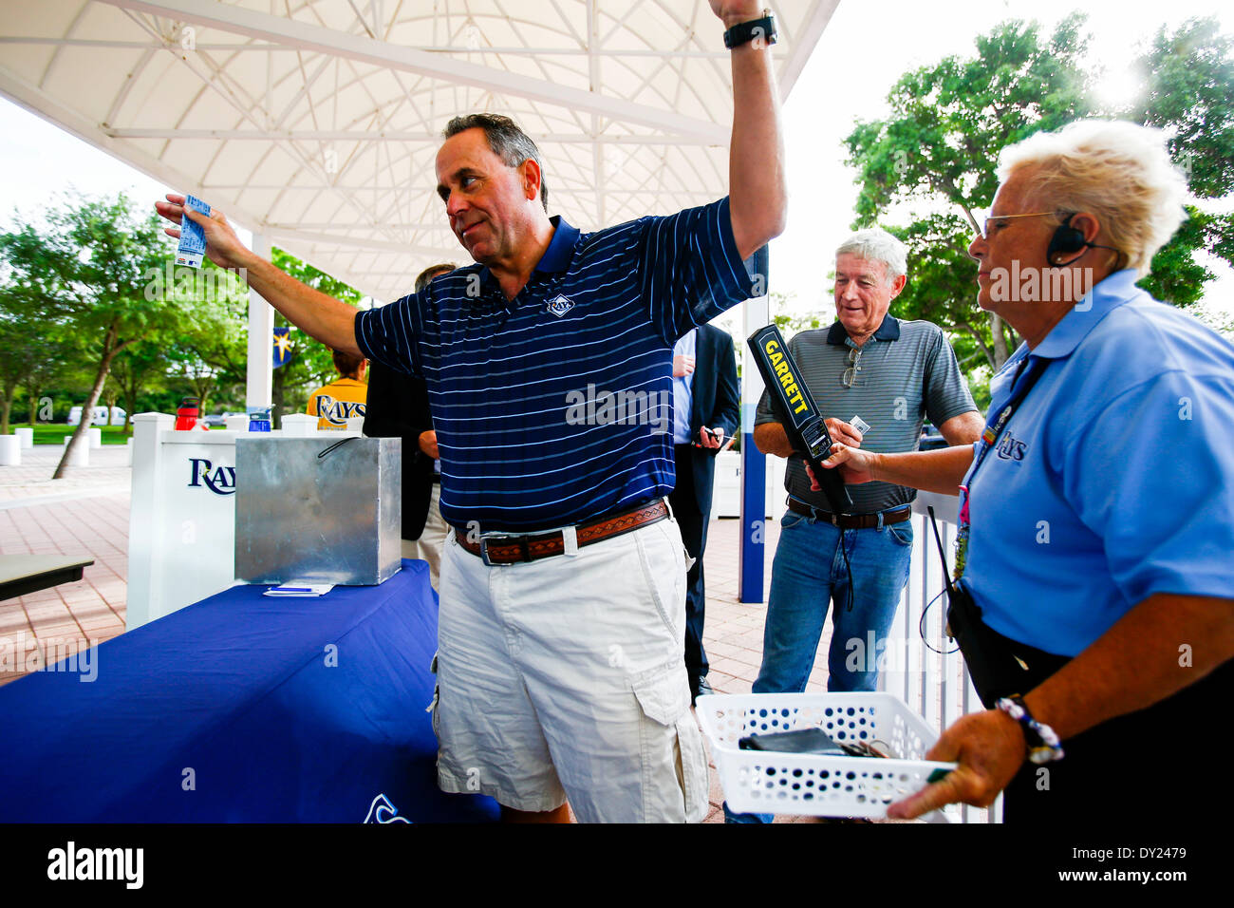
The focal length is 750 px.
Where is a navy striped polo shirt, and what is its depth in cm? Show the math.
Pixel: (563, 368)
Endpoints: (444, 457), (729, 235)
Size in pixels = sqrt((729 - 444)^2 + (457 - 235)^2) = 361 px
True size: about 58.6 cm
Depth = focal length * true size / size in pixels = 750 * 58.6 / 361 = 121.7 cm
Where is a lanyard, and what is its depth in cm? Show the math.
Pixel: (987, 443)
Endpoints: (955, 578), (1029, 356)
Size in pixels = sqrt((1029 - 955)^2 + (578 - 356)^2) = 234 px
True size: about 32.1 cm
Depth = focal length * true size / size in pixels = 750 * 32.1 / 234 = 102.9 cm
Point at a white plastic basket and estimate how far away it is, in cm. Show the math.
Pixel: (817, 769)
Endpoints: (711, 745), (953, 765)
Size in pixels = sqrt((953 - 711)^2 + (765 - 745)^2) = 243 px
True size: about 27.1 cm
Depth = focal length * true size / size in pixels = 750 * 27.1 / 243 = 83.6 cm
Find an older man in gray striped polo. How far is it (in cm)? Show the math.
Pixel: (880, 521)
Endpoints: (802, 689), (895, 239)
Size in pixels = sqrt((895 - 802)^2 + (689 - 239)^2) = 460 px
True size: about 112.3 cm
Depth = focal length * true size / size in pixels = 750 * 112.3 / 460 = 183.1 cm
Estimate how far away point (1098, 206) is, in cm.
96.9
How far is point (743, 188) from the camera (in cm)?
104.6
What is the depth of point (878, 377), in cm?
185.5
